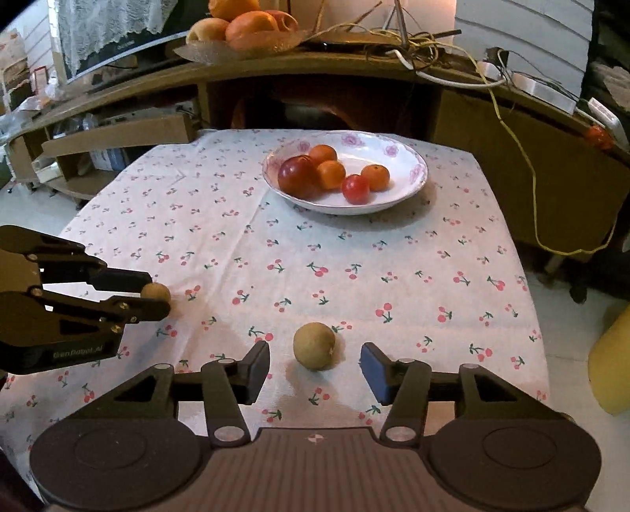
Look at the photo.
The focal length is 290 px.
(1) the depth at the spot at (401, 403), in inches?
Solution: 2.7 inches
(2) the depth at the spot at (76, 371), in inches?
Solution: 7.0 inches
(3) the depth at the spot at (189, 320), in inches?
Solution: 8.5 inches
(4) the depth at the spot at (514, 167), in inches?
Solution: 15.0 inches
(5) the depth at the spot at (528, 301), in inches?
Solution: 8.2 inches
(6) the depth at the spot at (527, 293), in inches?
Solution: 8.4 inches
